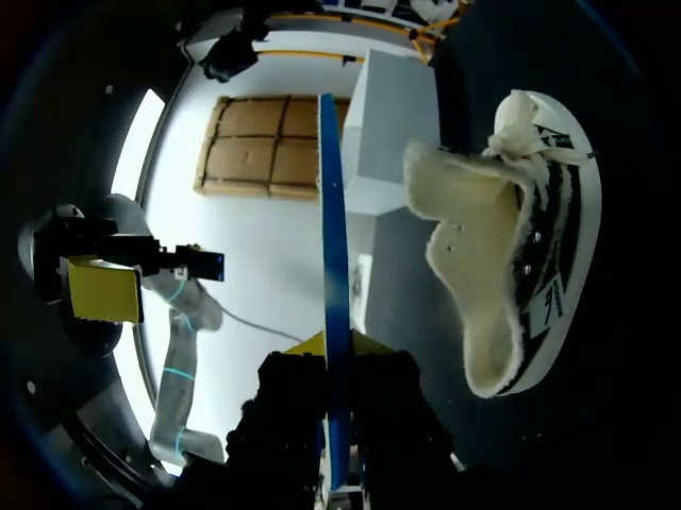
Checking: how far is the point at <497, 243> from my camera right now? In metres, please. 0.143 m.
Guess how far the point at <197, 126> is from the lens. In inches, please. 54.6 in.
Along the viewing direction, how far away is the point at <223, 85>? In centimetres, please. 139.1 cm.
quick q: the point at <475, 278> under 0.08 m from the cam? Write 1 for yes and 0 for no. 0
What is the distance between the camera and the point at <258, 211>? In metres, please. 1.485 m.
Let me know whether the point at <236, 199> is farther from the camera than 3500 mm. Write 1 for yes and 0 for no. 0
